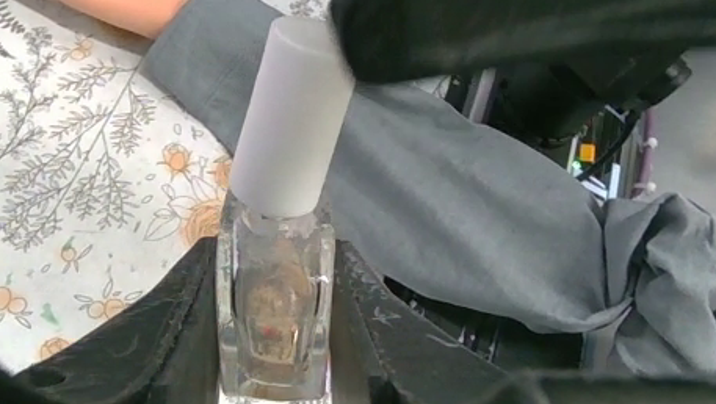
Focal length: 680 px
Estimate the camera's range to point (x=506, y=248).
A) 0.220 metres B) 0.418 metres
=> B) 0.418 metres
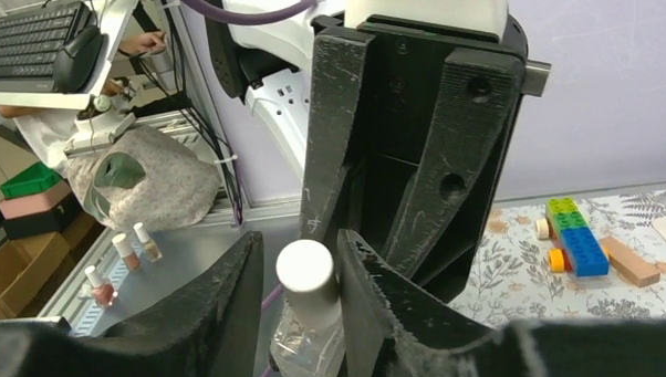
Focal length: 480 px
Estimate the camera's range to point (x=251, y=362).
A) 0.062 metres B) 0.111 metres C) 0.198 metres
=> B) 0.111 metres
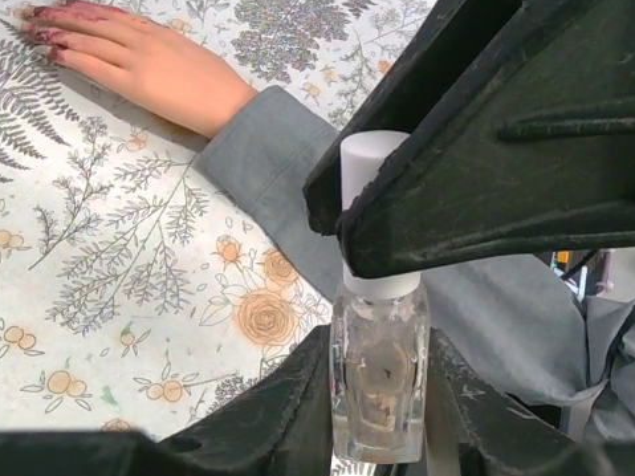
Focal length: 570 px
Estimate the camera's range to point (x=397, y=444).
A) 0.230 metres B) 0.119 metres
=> B) 0.119 metres
